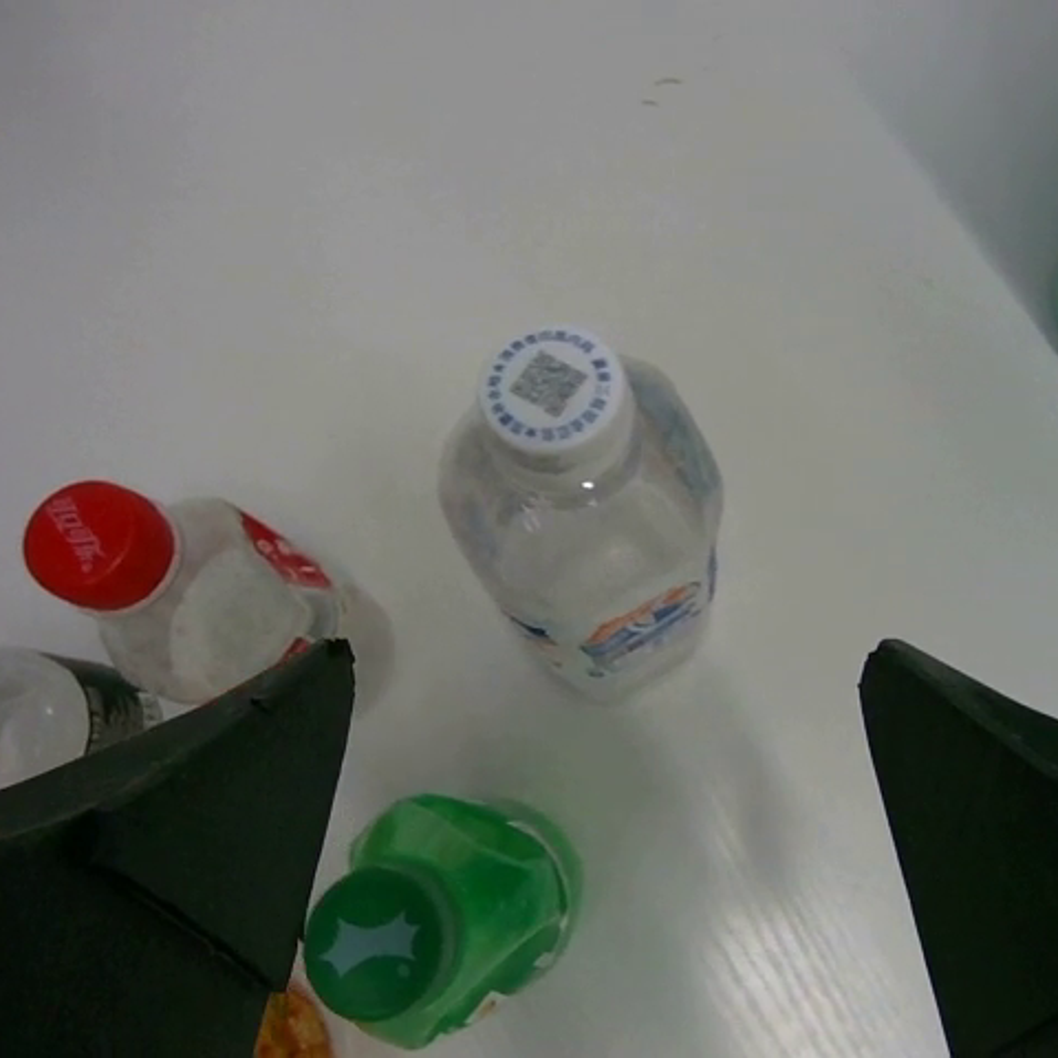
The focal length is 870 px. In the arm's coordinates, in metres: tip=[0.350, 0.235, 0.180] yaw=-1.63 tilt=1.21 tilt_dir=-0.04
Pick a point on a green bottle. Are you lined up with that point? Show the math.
Green bottle: at (452, 915)
Spot straight below the gripper: (639, 773)
Error right in the image: about -0.036 m
Error up in the image: about -0.042 m
Image right, in the arm's axes = (cos(yaw), sin(yaw)) = (cos(-1.63), sin(-1.63)) = (-0.059, -0.998)
Image up, in the arm's axes = (-sin(yaw), cos(yaw)) = (0.998, -0.059)
Move = error right * image right + error up * image up = -0.036 * (-0.059, -0.998) + (-0.042) * (0.998, -0.059) = (-0.040, 0.038) m
Target = tip + move = (0.350, 0.235) + (-0.040, 0.038) = (0.310, 0.273) m
Length of the move = sqrt((-0.040)^2 + 0.038^2) = 0.055 m
Lined up (within 0.02 m)? 0.055 >= 0.02, so no
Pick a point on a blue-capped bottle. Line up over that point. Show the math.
Blue-capped bottle: at (578, 472)
Spot straight below the gripper: (639, 773)
Error right in the image: about -0.005 m
Error up in the image: about 0.042 m
Image right, in the arm's axes = (cos(yaw), sin(yaw)) = (cos(-1.63), sin(-1.63)) = (-0.059, -0.998)
Image up, in the arm's axes = (-sin(yaw), cos(yaw)) = (0.998, -0.059)
Move = error right * image right + error up * image up = -0.005 * (-0.059, -0.998) + 0.042 * (0.998, -0.059) = (0.042, 0.003) m
Target = tip + move = (0.350, 0.235) + (0.042, 0.003) = (0.392, 0.238) m
Length of the move = sqrt(0.042^2 + 0.003^2) = 0.042 m
Lined up before the move (within 0.02 m)? 0.042 >= 0.02, so no
